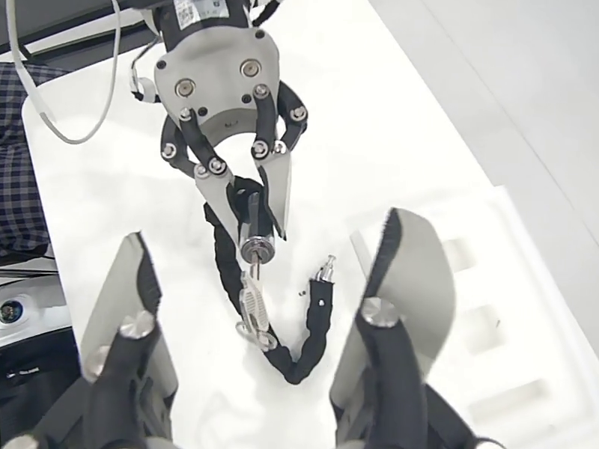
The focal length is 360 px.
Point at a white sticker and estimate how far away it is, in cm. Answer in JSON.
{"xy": [208, 4], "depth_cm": 21.0}
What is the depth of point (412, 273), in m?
0.09
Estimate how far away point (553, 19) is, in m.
1.30
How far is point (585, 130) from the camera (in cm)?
117.2
